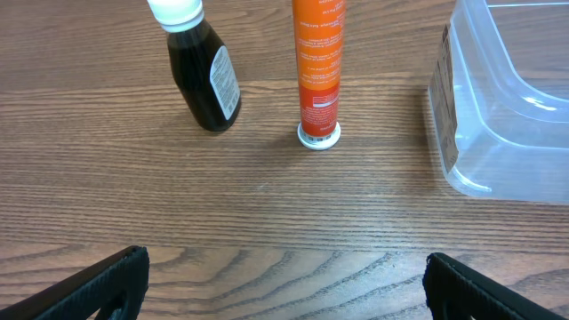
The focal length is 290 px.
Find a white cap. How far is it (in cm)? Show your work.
Location: (174, 17)
Endpoints: (155, 16), (203, 16)
Apparent size = 203 - 155 = 48 px
Actual size ≈ 2.8 cm
Distance from the camera = focal length · actual size / apparent size = 290 · 2.8 / 48 = 16.9 cm
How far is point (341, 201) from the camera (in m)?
0.205
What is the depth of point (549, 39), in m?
0.269
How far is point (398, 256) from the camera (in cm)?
18.1
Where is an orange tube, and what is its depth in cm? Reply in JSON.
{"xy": [318, 14], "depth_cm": 13.7}
